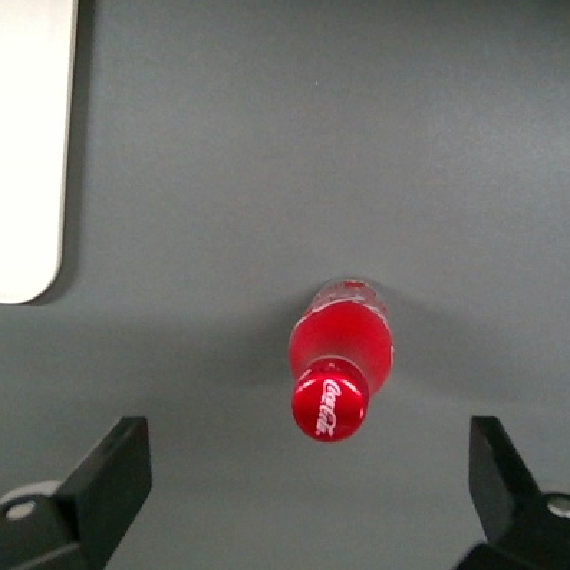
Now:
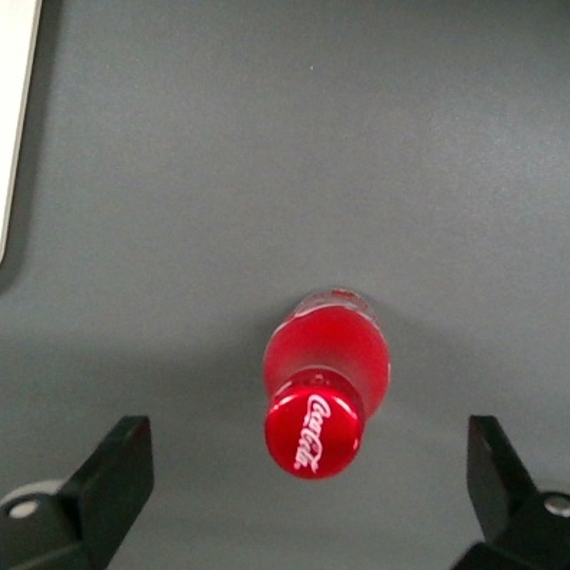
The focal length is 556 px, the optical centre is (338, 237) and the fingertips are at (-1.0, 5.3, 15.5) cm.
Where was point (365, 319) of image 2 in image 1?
[371, 311]
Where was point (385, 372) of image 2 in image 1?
[389, 355]
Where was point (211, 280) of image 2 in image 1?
[239, 275]
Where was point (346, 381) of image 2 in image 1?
[354, 367]
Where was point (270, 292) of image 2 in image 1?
[291, 283]
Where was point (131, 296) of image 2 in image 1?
[171, 292]
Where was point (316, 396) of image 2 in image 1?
[330, 380]
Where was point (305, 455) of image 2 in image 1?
[323, 425]
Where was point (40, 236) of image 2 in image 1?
[91, 244]
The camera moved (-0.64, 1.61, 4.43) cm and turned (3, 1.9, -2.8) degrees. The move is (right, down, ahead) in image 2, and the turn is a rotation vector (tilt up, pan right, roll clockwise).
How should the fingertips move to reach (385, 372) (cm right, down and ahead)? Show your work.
Same point in image 1: (389, 355)
Lens distortion: small
Corrected for the turn = (389, 355) rotated by (-3, -1.9, 2.8) degrees = (364, 387)
Shift in x = 364 - 385 = -21 px
Pixels from centre = 364 - 338 = 26 px
Depth = (focal length × move right - pixels from centre × move ahead) / shift = (556 × (-0.64) - 26 × 4.43) / (-21) = (-355.84 - 115.18) / (-21) = -471.02 / (-21) = 22.4 cm
Right of the camera = (x - centre x) × depth / focal length = (385 - 338) × 22.4 / 556 = 1.9 cm
Down from the camera = (y - centre y) × depth / focal length = (372 - 237) × 22.4 / 556 = 5.4 cm
Offset = (right, down, depth) - fingertips = (1.9, 5.4, 22.4) - (-1.0, 5.3, 15.5) = (2.9, 0.1, 6.9) cm
Is that point where the fingertips would close? no
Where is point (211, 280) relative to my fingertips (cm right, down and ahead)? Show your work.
Same point in image 1: (239, 275)
Lens distortion: small
Corrected for the turn = (239, 275) rotated by (-3, -1.9, 2.8) degrees = (217, 299)
Shift in y = 299 - 280 = 19 px
Pixels from centre = 299 - 237 = 62 px
Depth = (focal length × move down - pixels from centre × move ahead) / shift = (556 × 1.61 - 62 × 4.43) / 19 = (895.16 - 274.66) / 19 = 620.5 / 19 = 32.7 cm
Right of the camera = (x - centre x) × depth / focal length = (211 - 338) × 32.7 / 556 = -7.5 cm
Down from the camera = (y - centre y) × depth / focal length = (280 - 237) × 32.7 / 556 = 2.5 cm
Offset = (right, down, depth) - fingertips = (-7.5, 2.5, 32.7) - (-1.0, 5.3, 15.5) = (-6.5, -2.8, 17.2) cm
Is that point where the fingertips would close? no
